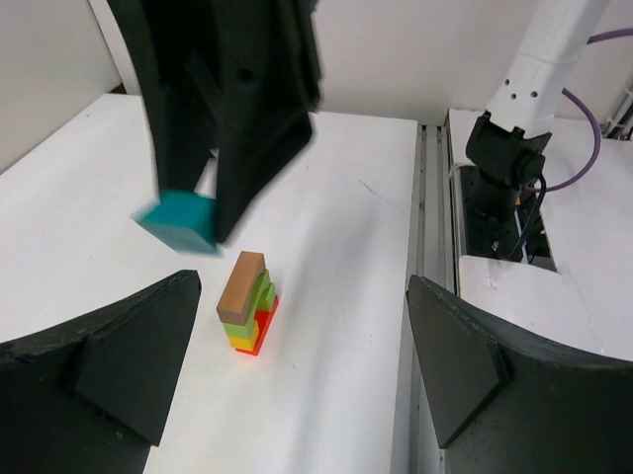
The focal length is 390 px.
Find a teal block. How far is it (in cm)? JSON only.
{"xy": [181, 219], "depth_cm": 17.6}
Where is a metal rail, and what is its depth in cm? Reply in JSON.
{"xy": [430, 197], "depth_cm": 61.7}
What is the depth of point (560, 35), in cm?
37.5
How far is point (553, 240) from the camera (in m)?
0.538
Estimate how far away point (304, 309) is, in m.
0.463
